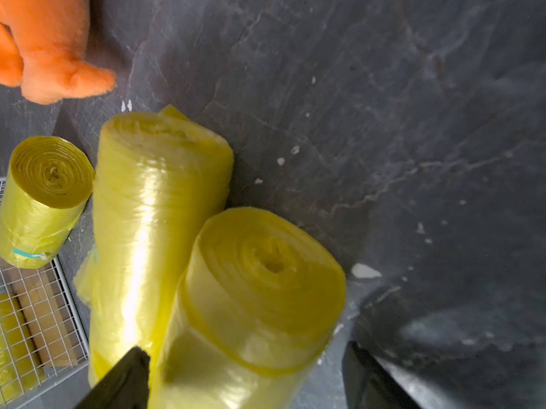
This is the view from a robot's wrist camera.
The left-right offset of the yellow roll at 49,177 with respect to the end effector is 13.5 centimeters left.
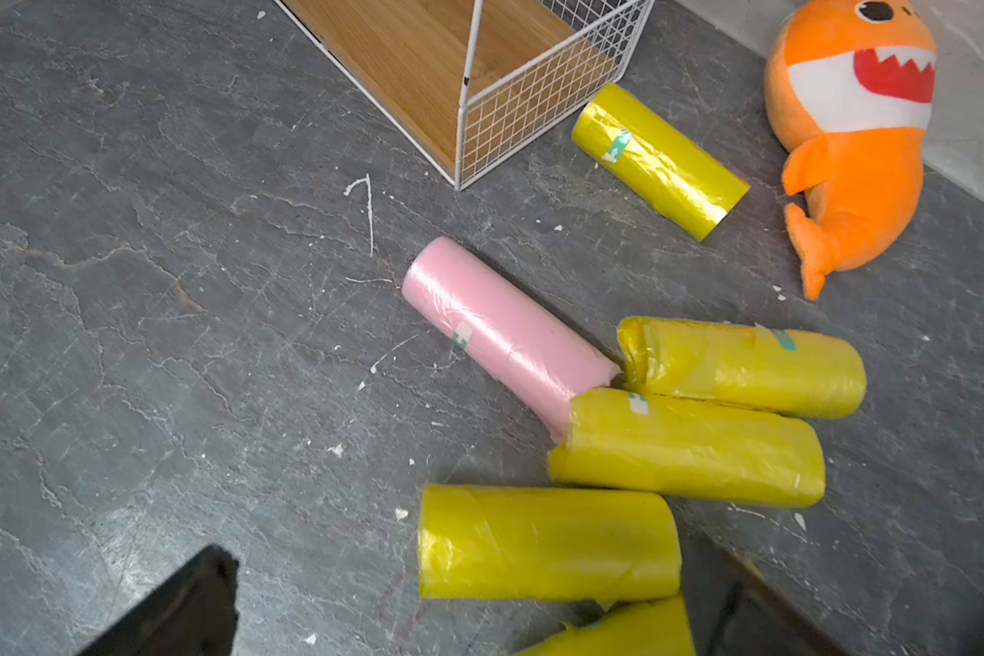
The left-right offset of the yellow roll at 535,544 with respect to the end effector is 3.0 centimeters right.
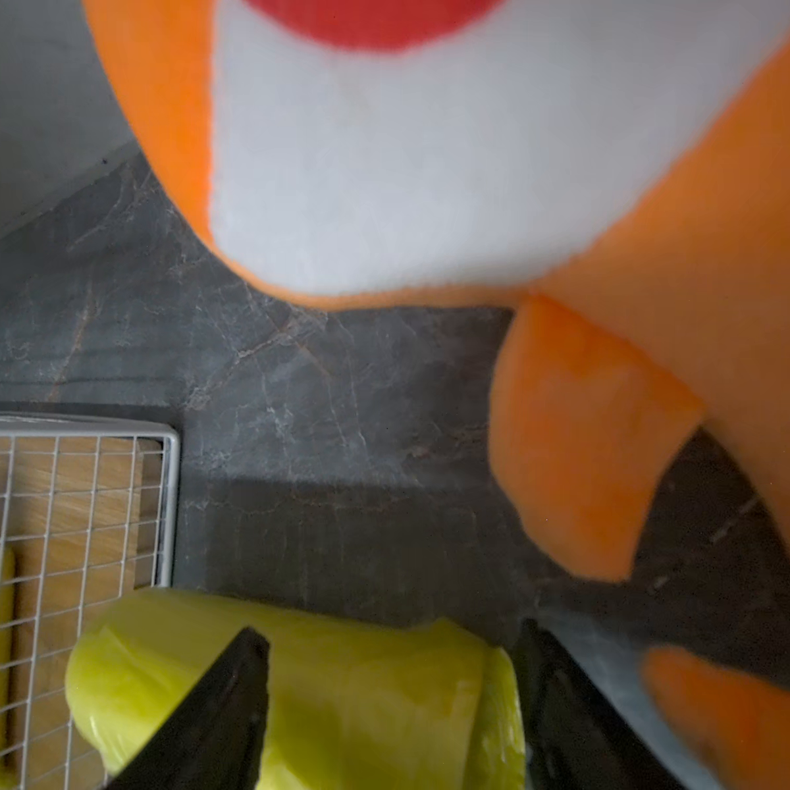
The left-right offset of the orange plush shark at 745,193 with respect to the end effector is 3.5 centimeters right.
